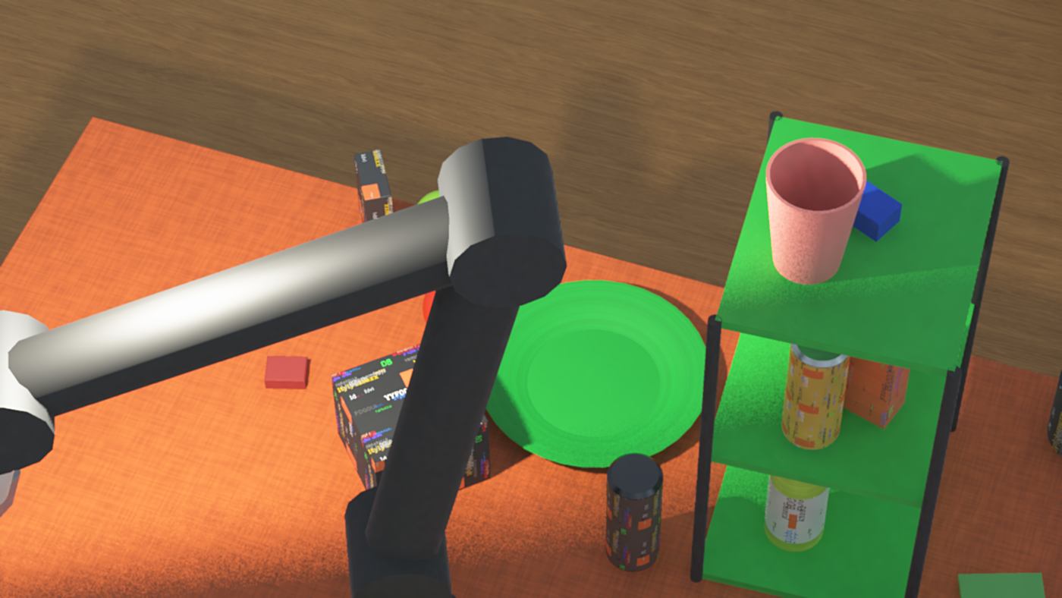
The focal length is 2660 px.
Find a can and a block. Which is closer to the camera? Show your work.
Can: at (814, 397), depth: about 235.1 cm
Block: at (286, 372), depth: about 272.1 cm
Comparison: 235.1 < 272.1
Closer: can
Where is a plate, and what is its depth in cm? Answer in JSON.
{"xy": [598, 374], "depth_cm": 273.0}
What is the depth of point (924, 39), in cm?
422.0
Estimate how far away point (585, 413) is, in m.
2.699
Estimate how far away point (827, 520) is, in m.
2.610
